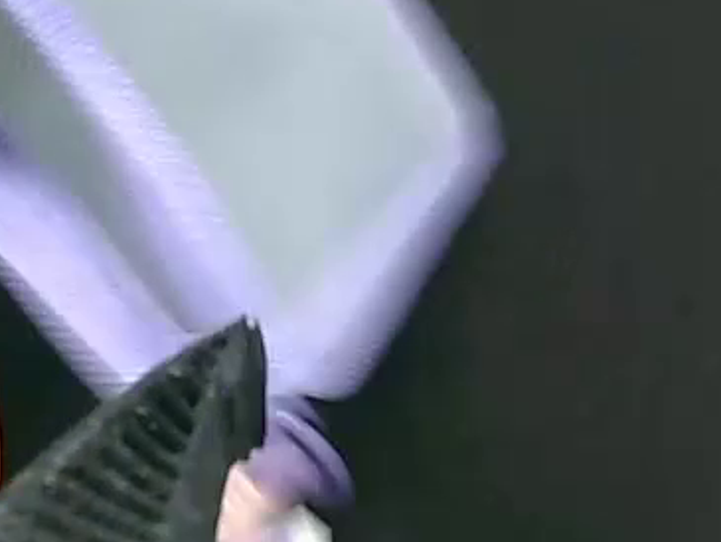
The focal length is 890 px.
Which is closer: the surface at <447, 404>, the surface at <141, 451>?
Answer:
The surface at <141, 451>.
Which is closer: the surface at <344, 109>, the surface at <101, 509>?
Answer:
The surface at <101, 509>.
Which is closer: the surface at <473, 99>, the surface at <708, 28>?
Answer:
The surface at <473, 99>.
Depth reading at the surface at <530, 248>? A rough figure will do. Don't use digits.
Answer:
Thirteen inches.
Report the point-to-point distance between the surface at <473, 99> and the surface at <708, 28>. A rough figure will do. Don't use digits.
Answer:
Five inches.
